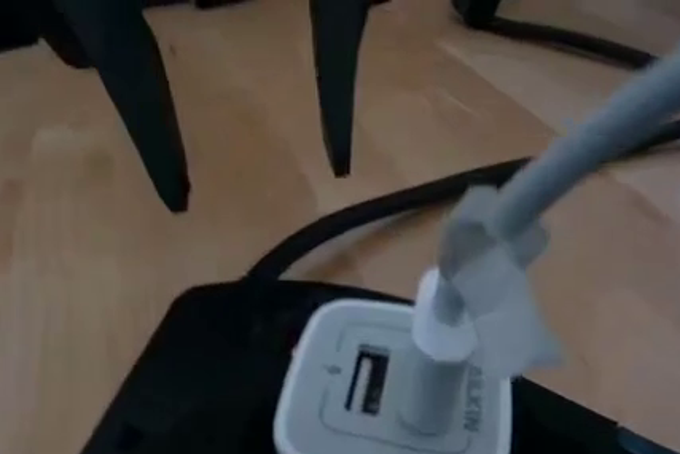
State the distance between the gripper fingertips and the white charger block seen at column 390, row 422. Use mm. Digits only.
36

